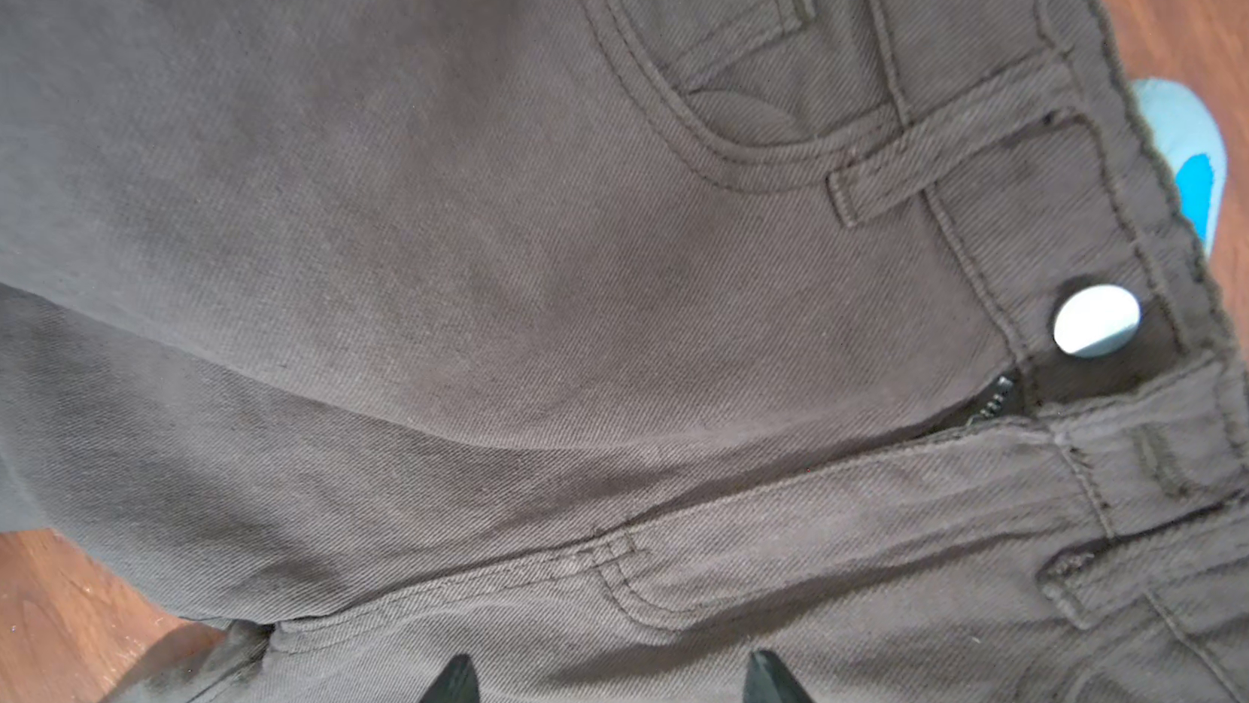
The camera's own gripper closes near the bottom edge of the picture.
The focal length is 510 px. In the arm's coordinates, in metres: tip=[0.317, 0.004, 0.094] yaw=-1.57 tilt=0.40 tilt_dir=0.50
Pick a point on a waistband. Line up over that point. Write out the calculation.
Waistband: pixel (1140, 453)
Where the gripper would land: (672, 538)
Gap right in the image ≈ 0.118 m
Gap up in the image ≈ 0.035 m
Image right, in the arm's axes = (cos(yaw), sin(yaw)) = (cos(-1.57), sin(-1.57)) = (0.001, -1.000)
Image up, in the arm's axes = (-sin(yaw), cos(yaw)) = (1.000, 0.001)
Move = gap right · image right + gap up · image up = 0.118 · (0.001, -1.000) + 0.035 · (1.000, 0.001) = (0.035, -0.118) m
Target = tip + move = (0.317, 0.004) + (0.035, -0.118) = (0.352, -0.114) m
Distance to move = √(0.035² + (-0.118)²) = 0.123 m
Lined up already (within 0.02 m)? 0.123 ≥ 0.02, so no
